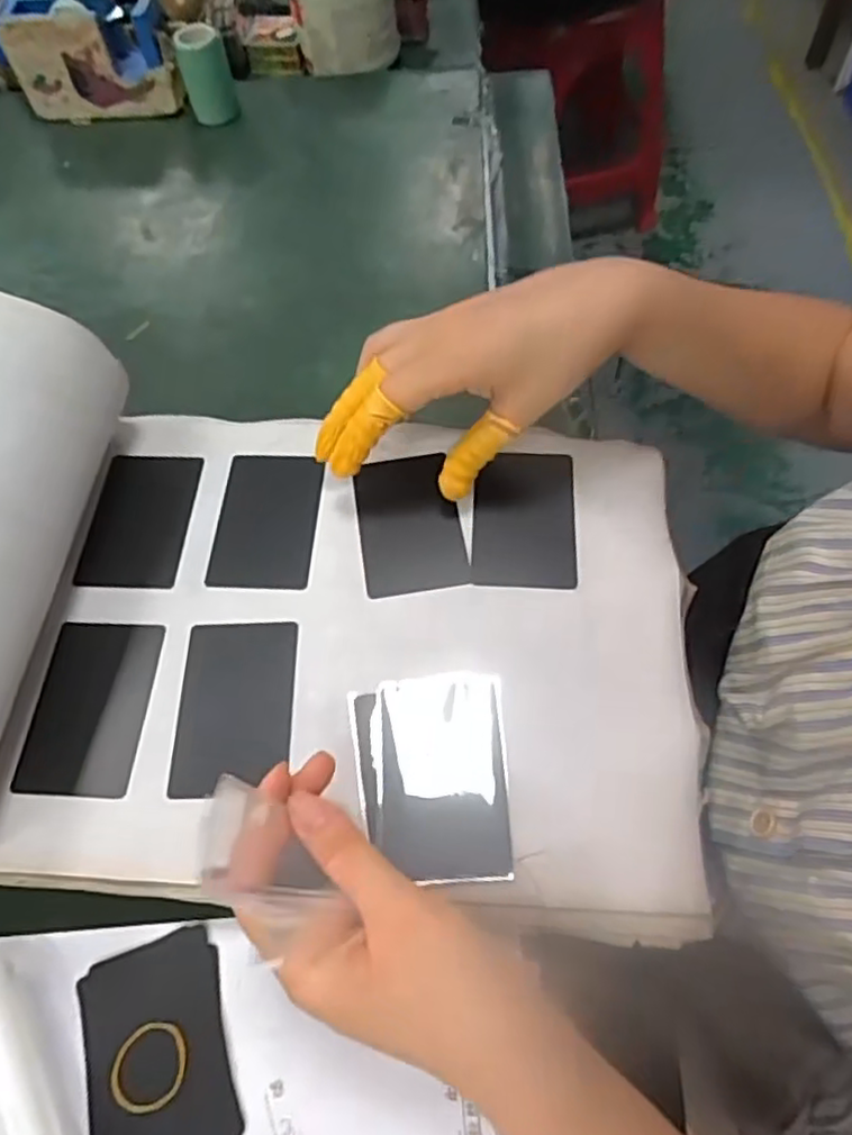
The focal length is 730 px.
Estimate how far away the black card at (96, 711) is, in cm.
35.0
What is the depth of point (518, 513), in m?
0.39
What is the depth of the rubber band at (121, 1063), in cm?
30.9
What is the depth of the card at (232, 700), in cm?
34.7
